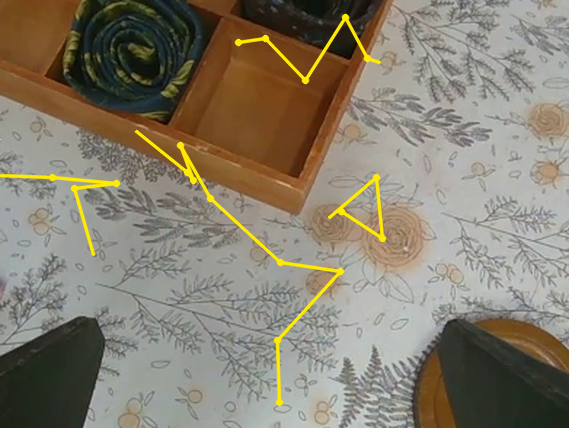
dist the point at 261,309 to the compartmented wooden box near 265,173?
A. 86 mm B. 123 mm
A

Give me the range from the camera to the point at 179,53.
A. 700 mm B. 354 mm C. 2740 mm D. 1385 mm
B

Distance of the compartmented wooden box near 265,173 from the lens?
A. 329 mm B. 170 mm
A

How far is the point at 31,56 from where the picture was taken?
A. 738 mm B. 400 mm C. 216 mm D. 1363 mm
B

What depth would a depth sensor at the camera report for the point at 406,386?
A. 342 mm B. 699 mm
A

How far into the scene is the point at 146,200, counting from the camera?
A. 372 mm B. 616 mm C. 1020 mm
A

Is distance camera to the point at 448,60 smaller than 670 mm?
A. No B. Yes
B

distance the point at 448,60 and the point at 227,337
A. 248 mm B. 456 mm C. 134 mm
A

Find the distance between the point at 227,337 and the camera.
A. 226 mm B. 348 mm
B

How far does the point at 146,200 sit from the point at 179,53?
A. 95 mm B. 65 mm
A

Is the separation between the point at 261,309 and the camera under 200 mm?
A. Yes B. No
B

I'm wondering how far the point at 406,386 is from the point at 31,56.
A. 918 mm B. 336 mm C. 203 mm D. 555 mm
B

